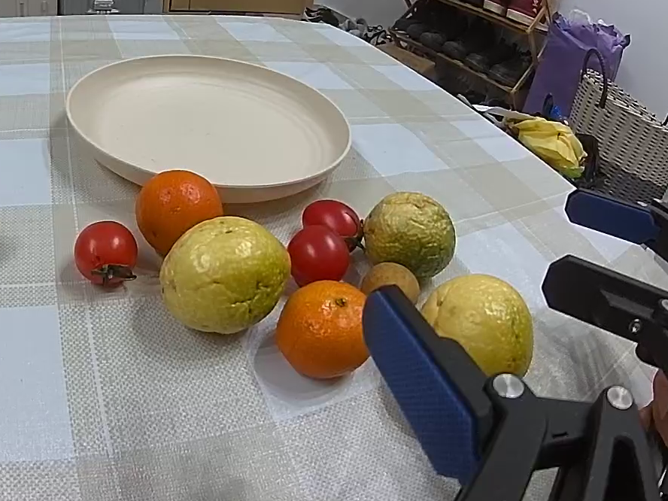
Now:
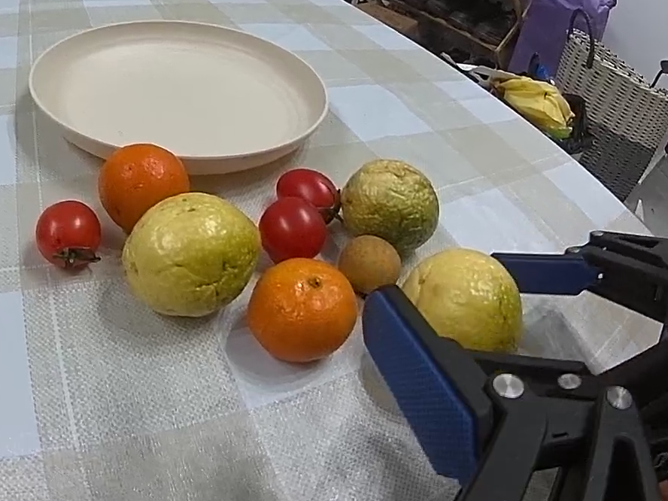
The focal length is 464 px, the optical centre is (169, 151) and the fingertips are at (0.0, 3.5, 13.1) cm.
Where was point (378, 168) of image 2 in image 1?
[399, 199]
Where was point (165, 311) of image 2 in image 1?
[200, 327]
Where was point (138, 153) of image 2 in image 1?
[176, 178]
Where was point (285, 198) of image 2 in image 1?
[311, 226]
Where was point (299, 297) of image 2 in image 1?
[326, 315]
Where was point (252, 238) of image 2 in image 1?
[283, 260]
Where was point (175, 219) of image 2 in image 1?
[213, 239]
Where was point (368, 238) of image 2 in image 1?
[388, 265]
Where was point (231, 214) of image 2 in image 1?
[265, 236]
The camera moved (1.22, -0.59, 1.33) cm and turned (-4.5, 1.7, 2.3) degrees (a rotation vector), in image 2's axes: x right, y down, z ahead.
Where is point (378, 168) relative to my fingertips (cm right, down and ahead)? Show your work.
Match in image 1: (399, 199)
Lens distortion: too large to triangulate
Depth ≈ 23.7 cm
Right of the camera ≈ 11.5 cm
Down from the camera ≈ 0.9 cm
Offset = (right, down, depth) − fingertips = (11.5, 0.9, 23.7) − (0.0, 3.5, 13.1) = (11.5, -2.6, 10.6) cm
Is that point where the fingertips would close? no
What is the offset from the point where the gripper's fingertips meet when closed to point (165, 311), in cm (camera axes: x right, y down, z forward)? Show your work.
Match in image 1: (200, 327)
Lens distortion: small
Without the rotation = (200, 327) rotated by (4.5, -1.7, -2.3) degrees = (192, 285)
Shift in x = 192 − 165 = 27 px
Pixels from centre = 192 − 169 = 23 px
Depth = (focal length × move right − pixels from centre × move ahead) ÷ shift = (464 × 1.22 − 23 × 1.33) ÷ 27 = (566.08 − 30.59) ÷ 27 = 535.49 ÷ 27 = 19.8 cm
Right of the camera ≈ -0.2 cm
Down from the camera ≈ 7.1 cm
Offset = (right, down, depth) − fingertips = (-0.2, 7.1, 19.8) − (0.0, 3.5, 13.1) = (-0.2, 3.6, 6.7) cm
Is that point where the fingertips would close? no
